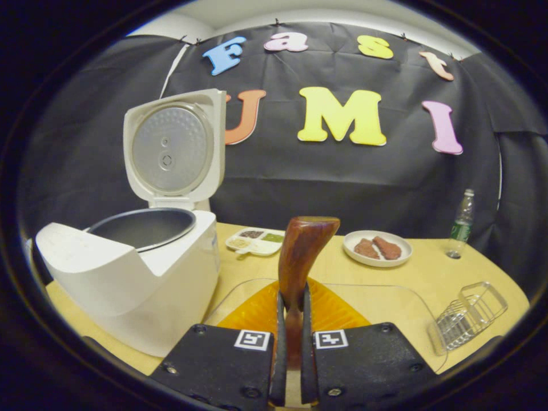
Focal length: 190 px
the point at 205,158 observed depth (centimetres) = 27.9
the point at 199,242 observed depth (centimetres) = 21.2
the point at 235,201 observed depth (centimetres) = 73.9
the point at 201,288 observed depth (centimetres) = 21.3
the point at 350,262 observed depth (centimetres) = 40.6
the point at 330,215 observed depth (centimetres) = 68.4
